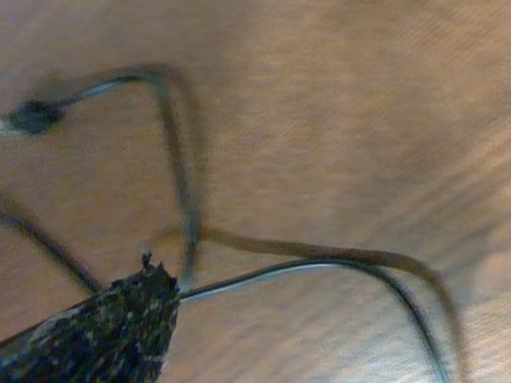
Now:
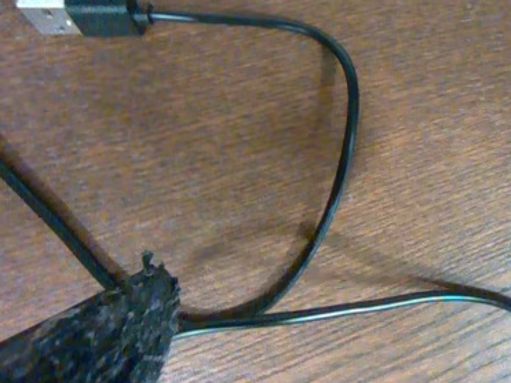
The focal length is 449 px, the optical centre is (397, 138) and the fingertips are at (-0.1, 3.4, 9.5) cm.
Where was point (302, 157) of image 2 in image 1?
[169, 175]
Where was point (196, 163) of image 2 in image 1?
[114, 199]
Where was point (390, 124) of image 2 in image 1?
[218, 127]
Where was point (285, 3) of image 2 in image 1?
[124, 60]
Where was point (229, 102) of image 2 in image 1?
[119, 149]
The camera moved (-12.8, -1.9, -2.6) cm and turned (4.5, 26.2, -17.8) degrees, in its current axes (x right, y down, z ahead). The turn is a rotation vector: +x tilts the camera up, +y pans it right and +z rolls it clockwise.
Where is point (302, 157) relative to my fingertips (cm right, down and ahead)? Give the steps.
Same point in image 1: (169, 175)
Lens distortion: small
With the camera's turn undone = (169, 175) rotated by (-4.5, -26.2, 17.8) degrees = (-208, 88)
Disparity in x = -208 - 302 = -510 px
Pixels from centre = -208 - 397 = -605 px
Depth = (focal length * move right - pixels from centre * move ahead) / disparity = (449 * (-12.8) - (-605) * (-2.6)) / (-510) = (-5747.2 - 1573) / (-510) = -7320.2 / (-510) = 14.4 cm
Right of the camera = (x - centre x) * depth / focal length = (302 - 397) * 14.4 / 449 = -3.0 cm
Down from the camera = (y - centre y) * depth / focal length = (157 - 138) * 14.4 / 449 = 0.6 cm
Offset = (right, down, depth) - fingertips = (-3.0, 0.6, 14.4) - (-0.1, 3.4, 9.5) = (-2.9, -2.8, 4.9) cm
Between the fingers? no
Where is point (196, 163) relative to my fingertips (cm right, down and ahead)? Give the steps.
Same point in image 1: (114, 199)
Lens distortion: small
With the camera's turn undone = (114, 199) rotated by (-4.5, -26.2, 17.8) degrees = (-354, 92)
Disparity in x = -354 - 196 = -550 px
Pixels from centre = -354 - 397 = -751 px
Depth = (focal length * move right - pixels from centre * move ahead) / disparity = (449 * (-12.8) - (-751) * (-2.6)) / (-550) = (-5747.2 - 1952.6) / (-550) = -7699.8 / (-550) = 14.0 cm
Right of the camera = (x - centre x) * depth / focal length = (196 - 397) * 14.0 / 449 = -6.3 cm
Down from the camera = (y - centre y) * depth / focal length = (163 - 138) * 14.0 / 449 = 0.8 cm
Offset = (right, down, depth) - fingertips = (-6.3, 0.8, 14.0) - (-0.1, 3.4, 9.5) = (-6.2, -2.6, 4.5) cm
Between the fingers? no
